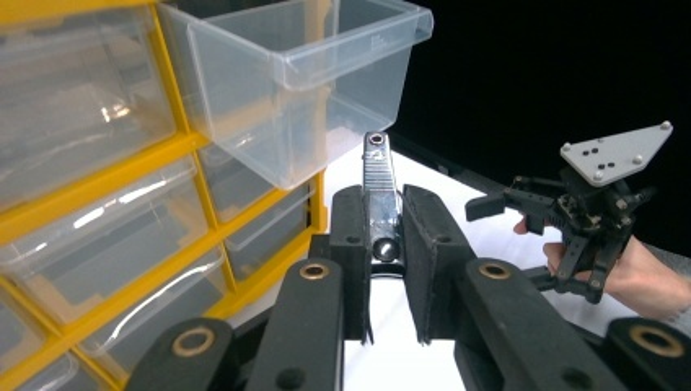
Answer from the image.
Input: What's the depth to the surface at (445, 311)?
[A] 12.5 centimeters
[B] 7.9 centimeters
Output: [B] 7.9 centimeters
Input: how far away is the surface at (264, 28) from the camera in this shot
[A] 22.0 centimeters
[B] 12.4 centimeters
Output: [A] 22.0 centimeters
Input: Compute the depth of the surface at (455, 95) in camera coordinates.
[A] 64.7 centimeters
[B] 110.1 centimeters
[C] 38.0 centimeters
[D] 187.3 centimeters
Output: [B] 110.1 centimeters
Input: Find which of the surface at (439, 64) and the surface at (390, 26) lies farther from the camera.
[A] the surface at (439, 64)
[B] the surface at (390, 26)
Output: [A] the surface at (439, 64)
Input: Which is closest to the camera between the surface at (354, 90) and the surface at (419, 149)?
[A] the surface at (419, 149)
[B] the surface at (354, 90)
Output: [B] the surface at (354, 90)
